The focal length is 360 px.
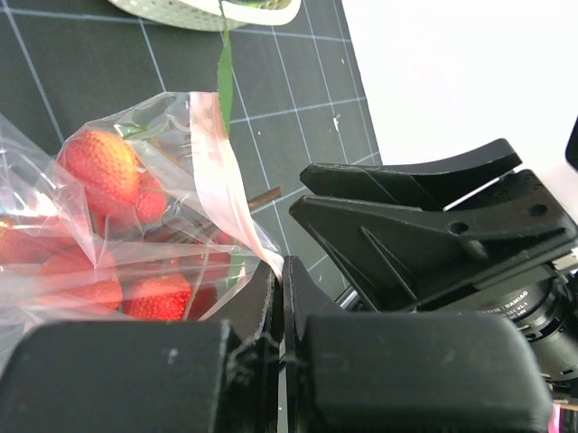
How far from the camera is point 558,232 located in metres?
0.140

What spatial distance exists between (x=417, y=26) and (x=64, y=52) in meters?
0.593

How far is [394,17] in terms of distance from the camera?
660 millimetres

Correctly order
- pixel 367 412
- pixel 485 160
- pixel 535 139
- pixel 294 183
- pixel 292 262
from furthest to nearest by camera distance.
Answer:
pixel 535 139 → pixel 294 183 → pixel 485 160 → pixel 292 262 → pixel 367 412

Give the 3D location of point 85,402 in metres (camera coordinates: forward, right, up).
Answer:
(0.030, -0.017, -0.016)

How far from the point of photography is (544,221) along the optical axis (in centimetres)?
13.9

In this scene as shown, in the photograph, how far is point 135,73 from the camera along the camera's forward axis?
326 mm

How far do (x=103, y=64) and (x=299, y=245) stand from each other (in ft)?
0.998

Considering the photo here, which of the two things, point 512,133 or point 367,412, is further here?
point 512,133

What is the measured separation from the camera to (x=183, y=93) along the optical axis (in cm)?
35.6

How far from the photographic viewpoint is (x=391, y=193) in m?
0.209

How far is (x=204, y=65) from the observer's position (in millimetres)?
390

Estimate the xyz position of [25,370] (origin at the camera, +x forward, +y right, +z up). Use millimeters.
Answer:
(31, -24, -14)

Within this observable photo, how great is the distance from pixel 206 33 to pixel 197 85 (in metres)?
0.067

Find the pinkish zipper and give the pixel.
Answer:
(216, 168)

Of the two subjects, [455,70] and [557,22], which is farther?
[455,70]

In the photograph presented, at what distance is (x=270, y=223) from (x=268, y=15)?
22.9 cm

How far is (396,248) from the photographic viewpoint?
172 mm
